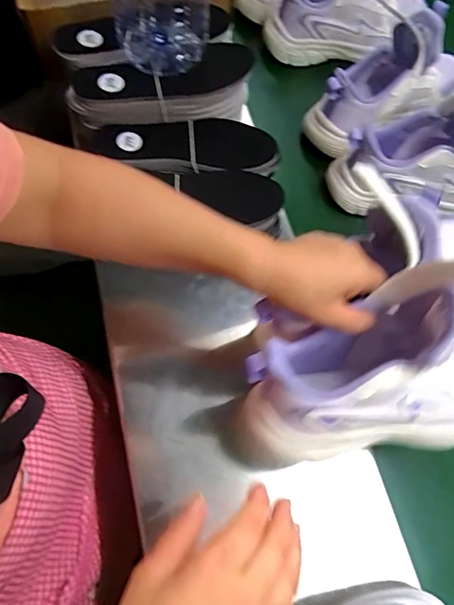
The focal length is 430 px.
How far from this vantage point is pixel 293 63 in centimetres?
65.1

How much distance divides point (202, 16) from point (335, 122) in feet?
0.682

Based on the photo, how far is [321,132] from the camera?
0.580 metres

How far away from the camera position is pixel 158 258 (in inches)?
13.30

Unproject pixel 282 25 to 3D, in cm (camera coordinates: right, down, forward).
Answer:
(7.8, -39.2, 61.6)

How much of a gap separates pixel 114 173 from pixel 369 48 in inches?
20.17

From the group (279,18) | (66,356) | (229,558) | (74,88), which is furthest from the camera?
(279,18)

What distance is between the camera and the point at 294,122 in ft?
2.004

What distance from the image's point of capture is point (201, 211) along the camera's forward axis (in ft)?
1.101

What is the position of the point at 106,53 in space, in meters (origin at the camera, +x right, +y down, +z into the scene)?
(-0.136, -0.281, 0.489)

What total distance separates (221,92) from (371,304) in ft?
1.016

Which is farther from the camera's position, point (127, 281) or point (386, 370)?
point (127, 281)

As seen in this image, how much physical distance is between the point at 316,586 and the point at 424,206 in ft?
1.214

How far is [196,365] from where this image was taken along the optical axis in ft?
1.901

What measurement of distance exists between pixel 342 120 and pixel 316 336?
33.7 cm

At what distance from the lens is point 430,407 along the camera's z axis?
34.2 centimetres

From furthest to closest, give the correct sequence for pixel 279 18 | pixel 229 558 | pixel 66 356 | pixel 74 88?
pixel 279 18
pixel 66 356
pixel 74 88
pixel 229 558

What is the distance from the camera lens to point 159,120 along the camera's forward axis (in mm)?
516

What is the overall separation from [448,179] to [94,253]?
43.1 centimetres

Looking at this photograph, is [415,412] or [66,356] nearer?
[415,412]

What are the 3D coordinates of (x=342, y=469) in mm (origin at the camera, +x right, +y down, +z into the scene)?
(119, 173, 450)

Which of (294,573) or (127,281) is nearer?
(294,573)

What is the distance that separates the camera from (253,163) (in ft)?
1.631
